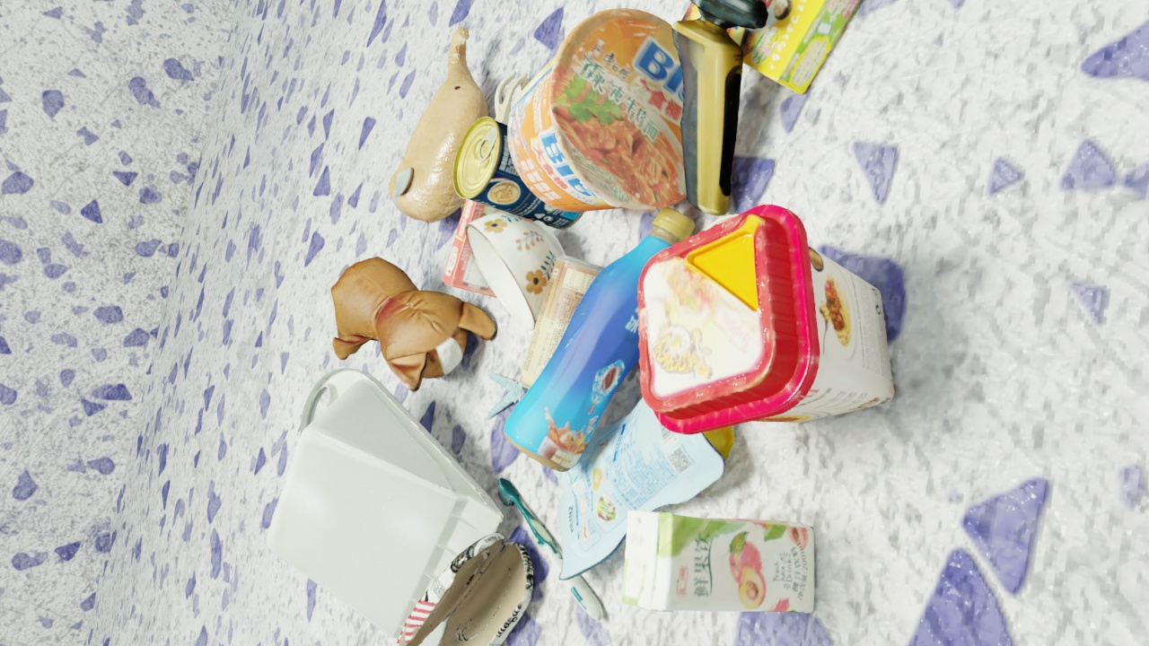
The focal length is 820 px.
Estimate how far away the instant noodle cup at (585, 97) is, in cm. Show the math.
Edges: (603, 10), (603, 209)
Physical size ~ 15.9 cm
Size in pixels = 209 - 10 = 199 px
Depth = focal length * physical size / size in pixels = 820 * 15.9 / 199 = 65.5 cm
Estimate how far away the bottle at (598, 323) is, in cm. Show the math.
Edges: (682, 214), (531, 458)
Physical size ~ 22.3 cm
Size in pixels = sqrt((682 - 531)**2 + (458 - 214)**2) = 287 px
Depth = focal length * physical size / size in pixels = 820 * 22.3 / 287 = 63.7 cm
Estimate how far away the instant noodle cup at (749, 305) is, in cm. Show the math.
Edges: (637, 318), (885, 318)
Physical size ~ 14.5 cm
Size in pixels = 885 - 637 = 248 px
Depth = focal length * physical size / size in pixels = 820 * 14.5 / 248 = 47.9 cm
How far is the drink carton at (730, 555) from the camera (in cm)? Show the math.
Edges: (624, 559), (815, 571)
Physical size ~ 11.1 cm
Size in pixels = sqrt((815 - 624)**2 + (571 - 559)**2) = 191 px
Depth = focal length * physical size / size in pixels = 820 * 11.1 / 191 = 47.7 cm
